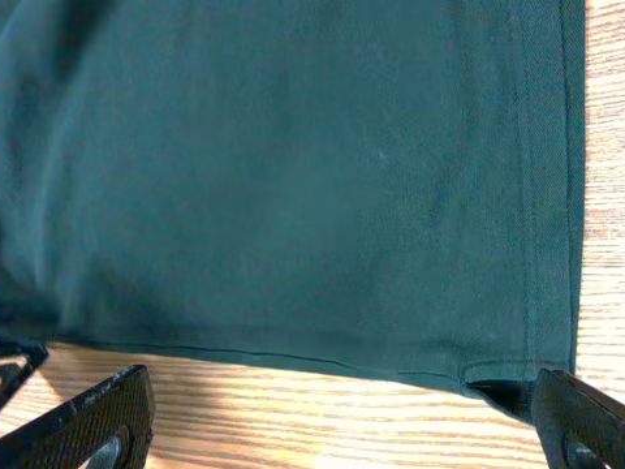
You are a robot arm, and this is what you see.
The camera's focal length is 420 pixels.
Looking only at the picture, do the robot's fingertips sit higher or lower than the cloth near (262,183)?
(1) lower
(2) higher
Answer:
(1)
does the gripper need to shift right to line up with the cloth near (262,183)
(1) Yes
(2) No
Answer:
(2)
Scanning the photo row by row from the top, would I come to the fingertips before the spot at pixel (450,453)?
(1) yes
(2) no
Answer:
(1)
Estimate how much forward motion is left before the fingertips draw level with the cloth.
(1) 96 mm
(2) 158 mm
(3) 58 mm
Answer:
(2)
